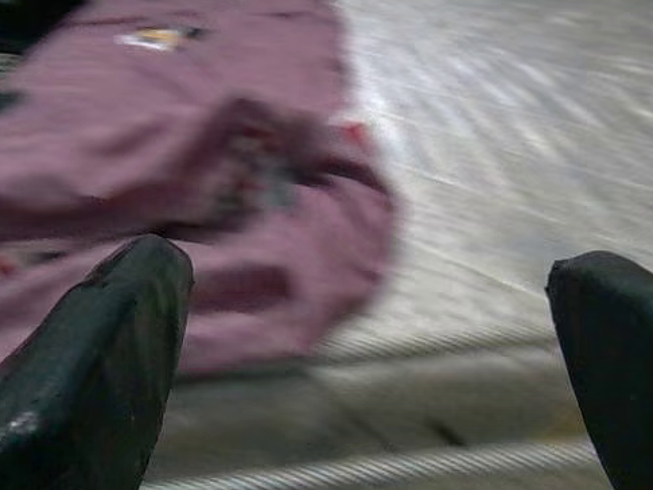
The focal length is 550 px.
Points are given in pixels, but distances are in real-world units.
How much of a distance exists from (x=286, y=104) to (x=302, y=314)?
0.14 m

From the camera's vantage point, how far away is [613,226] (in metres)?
0.43

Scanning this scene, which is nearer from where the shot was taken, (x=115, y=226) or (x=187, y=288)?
(x=187, y=288)

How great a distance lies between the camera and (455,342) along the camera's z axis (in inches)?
12.65

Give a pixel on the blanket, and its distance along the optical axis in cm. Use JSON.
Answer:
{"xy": [142, 155], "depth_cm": 33.7}

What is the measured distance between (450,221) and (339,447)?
0.662ft

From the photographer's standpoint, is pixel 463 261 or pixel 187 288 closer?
pixel 187 288

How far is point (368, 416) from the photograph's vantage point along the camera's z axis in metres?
0.31

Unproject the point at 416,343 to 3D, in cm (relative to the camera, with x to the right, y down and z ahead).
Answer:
(5.2, 5.7, 31.8)

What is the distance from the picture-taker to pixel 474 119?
615 millimetres

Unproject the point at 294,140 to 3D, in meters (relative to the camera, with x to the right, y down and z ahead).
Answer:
(-0.022, -0.069, 0.366)

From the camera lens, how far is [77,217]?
322 mm

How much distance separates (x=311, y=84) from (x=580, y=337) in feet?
1.79

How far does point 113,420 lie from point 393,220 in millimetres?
312

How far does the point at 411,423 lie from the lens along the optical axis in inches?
12.54

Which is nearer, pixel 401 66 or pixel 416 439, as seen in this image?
pixel 416 439

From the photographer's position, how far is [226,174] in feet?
1.19

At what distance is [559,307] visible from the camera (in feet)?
0.33
